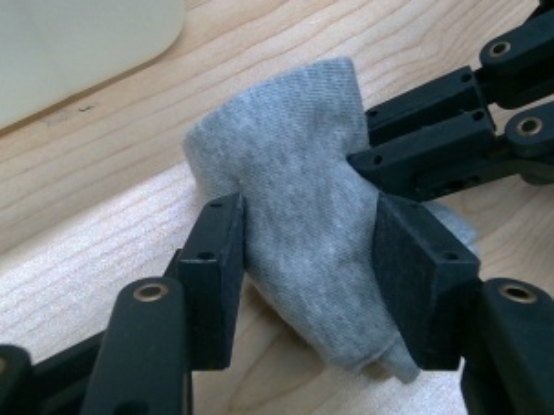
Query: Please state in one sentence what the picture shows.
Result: The picture shows black robotic gripper fingers around a crumpled grey knitted fabric item on a light wooden surface.
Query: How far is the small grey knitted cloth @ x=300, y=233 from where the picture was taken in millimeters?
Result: 126 millimetres
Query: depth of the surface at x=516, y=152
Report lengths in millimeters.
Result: 133 millimetres
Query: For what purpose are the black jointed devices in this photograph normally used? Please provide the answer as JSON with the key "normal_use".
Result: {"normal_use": "gripping and holding objects"}
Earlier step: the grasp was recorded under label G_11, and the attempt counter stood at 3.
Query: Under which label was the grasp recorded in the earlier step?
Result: The grasp was recorded under label G_11.
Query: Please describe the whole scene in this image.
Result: A piece of grey knitted fabric lies bunched up on a pale wooden surface. Black gripper fingers reach in from the bottom and from the right, close around the fabric. Part of a whitish object with a rounded corner is visible at the upper left.
